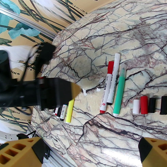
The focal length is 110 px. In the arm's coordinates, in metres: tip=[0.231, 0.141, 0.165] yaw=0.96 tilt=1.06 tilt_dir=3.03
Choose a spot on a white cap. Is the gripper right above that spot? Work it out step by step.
White cap: at (137, 106)
Spot straight below the gripper: (146, 127)
Error right in the picture: about -0.015 m
Error up in the picture: about 0.048 m
Picture right, in the arm's axes = (cos(yaw), sin(yaw)) = (cos(0.96), sin(0.96)) = (0.574, 0.819)
Picture up, in the arm's axes = (-sin(yaw), cos(yaw)) = (-0.819, 0.574)
Move = error right * picture right + error up * picture up = -0.015 * (0.574, 0.819) + 0.048 * (-0.819, 0.574) = (-0.048, 0.015) m
New position = tip + move = (0.231, 0.141) + (-0.048, 0.015) = (0.183, 0.156) m
Distance to move = sqrt((-0.048)^2 + 0.015^2) = 0.050 m
Lined up (within 0.02 m)? 0.050 >= 0.02, so no
